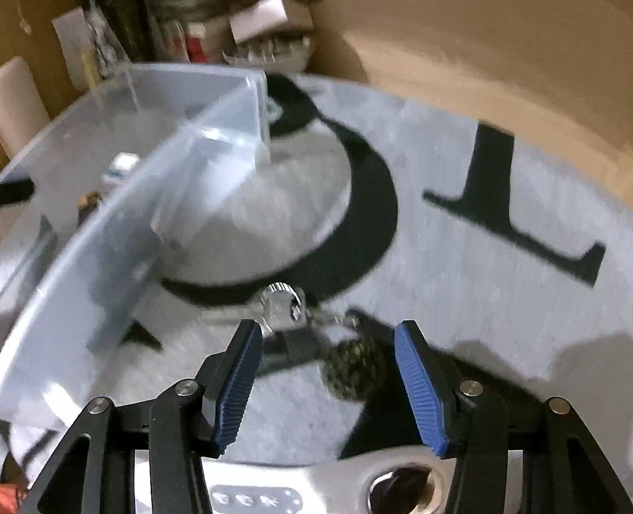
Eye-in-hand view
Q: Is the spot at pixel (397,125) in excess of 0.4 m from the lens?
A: no
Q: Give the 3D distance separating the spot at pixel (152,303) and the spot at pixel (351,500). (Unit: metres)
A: 0.152 m
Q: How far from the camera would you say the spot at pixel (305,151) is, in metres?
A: 0.246 m
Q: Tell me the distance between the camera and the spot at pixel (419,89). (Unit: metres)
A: 0.327 m
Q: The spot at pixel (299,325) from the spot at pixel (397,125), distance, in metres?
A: 0.210 m
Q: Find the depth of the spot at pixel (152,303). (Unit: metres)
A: 0.171 m
